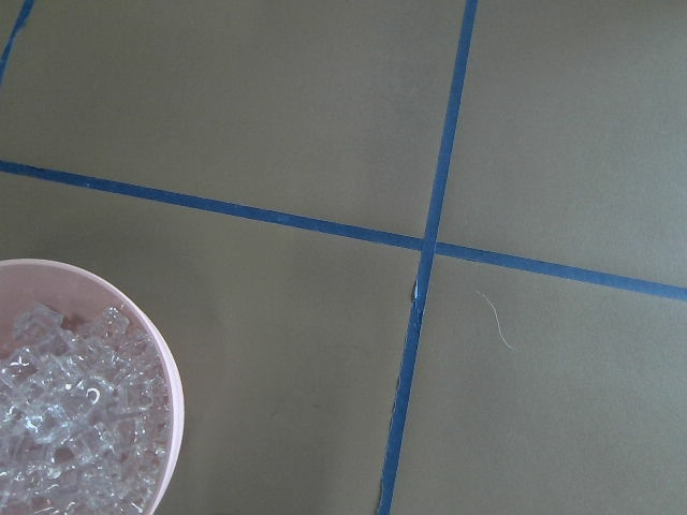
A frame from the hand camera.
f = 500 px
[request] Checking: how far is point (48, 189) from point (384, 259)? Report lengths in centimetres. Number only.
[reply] 28.8
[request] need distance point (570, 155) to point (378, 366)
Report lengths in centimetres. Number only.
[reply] 23.8
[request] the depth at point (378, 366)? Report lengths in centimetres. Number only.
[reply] 38.2
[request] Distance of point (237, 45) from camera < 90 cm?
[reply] Yes.
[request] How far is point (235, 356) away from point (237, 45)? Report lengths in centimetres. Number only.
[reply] 27.3
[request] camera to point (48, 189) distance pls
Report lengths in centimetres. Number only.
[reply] 41.8
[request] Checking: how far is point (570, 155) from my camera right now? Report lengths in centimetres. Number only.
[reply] 41.5
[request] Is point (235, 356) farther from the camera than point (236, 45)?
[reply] No.
